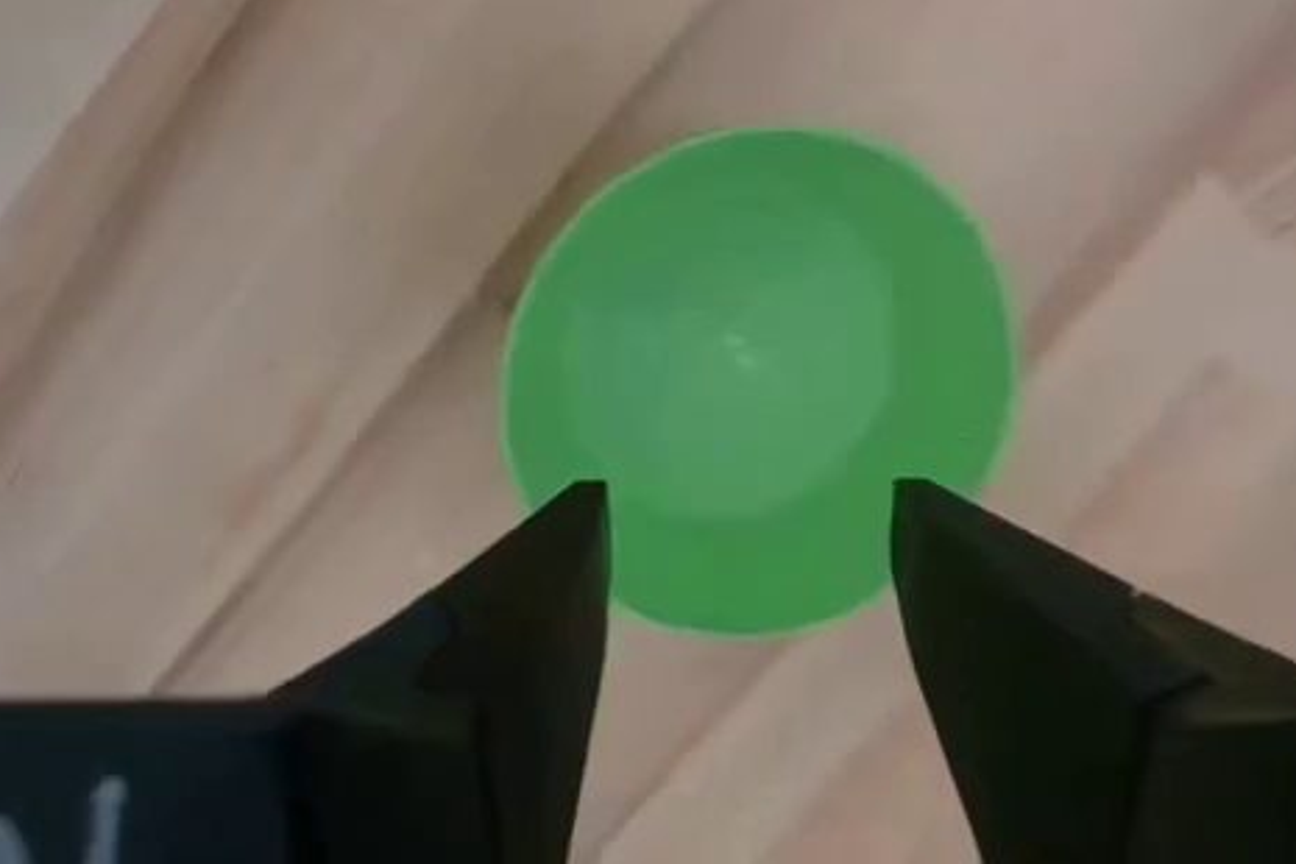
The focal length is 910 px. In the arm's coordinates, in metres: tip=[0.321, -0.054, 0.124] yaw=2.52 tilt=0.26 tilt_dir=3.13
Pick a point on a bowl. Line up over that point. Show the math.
Bowl: pixel (759, 374)
Spot straight below the gripper: (612, 354)
Offset right in the picture ≈ 0.040 m
Offset up in the picture ≈ -0.008 m
Picture right, in the arm's axes = (cos(yaw), sin(yaw)) = (cos(2.52), sin(2.52)) = (-0.813, 0.582)
Picture up, in the arm's axes = (-sin(yaw), cos(yaw)) = (-0.582, -0.813)
Move = offset right × picture right + offset up × picture up = 0.040 × (-0.813, 0.582) + (-0.008) × (-0.582, -0.813) = (-0.028, 0.030) m
New position = tip + move = (0.321, -0.054) + (-0.028, 0.030) = (0.293, -0.024) m
Distance to move = √((-0.028)² + 0.030²) = 0.041 m
Lined up before the move (within 0.02 m)? 0.041 ≥ 0.02, so no
